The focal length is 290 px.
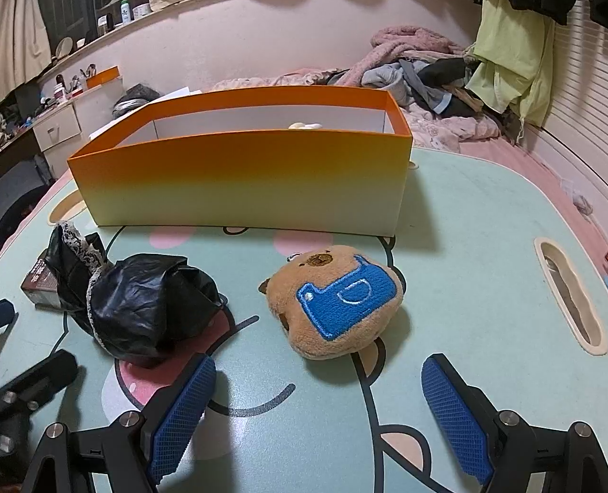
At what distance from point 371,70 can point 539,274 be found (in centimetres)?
89.2

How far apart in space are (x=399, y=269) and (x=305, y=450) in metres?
0.108

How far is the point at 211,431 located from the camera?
3.76 inches

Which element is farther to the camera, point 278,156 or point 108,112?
point 108,112

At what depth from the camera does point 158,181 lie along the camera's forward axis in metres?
0.175

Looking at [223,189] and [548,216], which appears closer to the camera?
[223,189]

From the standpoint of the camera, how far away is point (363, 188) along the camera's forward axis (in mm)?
159

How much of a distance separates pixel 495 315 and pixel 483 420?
88 mm

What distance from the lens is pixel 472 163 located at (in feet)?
0.878

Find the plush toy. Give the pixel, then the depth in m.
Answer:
(338,299), 0.107 m

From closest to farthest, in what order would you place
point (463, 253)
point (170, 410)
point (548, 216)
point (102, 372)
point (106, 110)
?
point (170, 410) < point (102, 372) < point (463, 253) < point (548, 216) < point (106, 110)

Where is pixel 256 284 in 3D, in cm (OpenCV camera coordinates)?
(-2.6, 2.0, 15.4)

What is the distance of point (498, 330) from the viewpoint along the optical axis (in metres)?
0.123

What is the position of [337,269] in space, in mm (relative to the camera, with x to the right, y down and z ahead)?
(13, 9, 115)

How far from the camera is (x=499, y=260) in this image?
0.526 ft

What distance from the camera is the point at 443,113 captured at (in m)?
0.775

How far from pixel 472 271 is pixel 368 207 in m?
0.074

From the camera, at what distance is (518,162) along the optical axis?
68.6 centimetres
